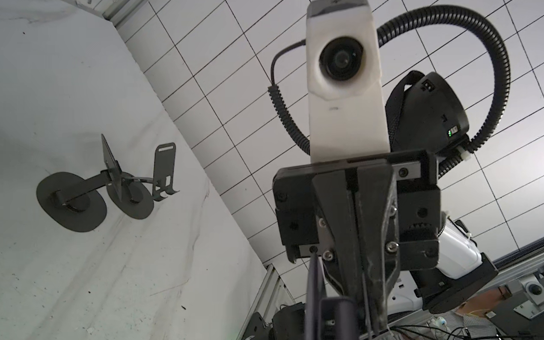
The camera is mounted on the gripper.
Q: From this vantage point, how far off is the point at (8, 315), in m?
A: Depth: 0.28 m.
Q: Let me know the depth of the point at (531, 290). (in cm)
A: Around 63 cm.
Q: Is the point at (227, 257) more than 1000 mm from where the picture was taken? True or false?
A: false
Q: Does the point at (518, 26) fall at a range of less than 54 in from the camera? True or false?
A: true
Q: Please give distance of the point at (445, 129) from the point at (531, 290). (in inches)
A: Best guess: 28 in.
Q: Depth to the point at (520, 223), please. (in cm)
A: It's roughly 65 cm from the lens.
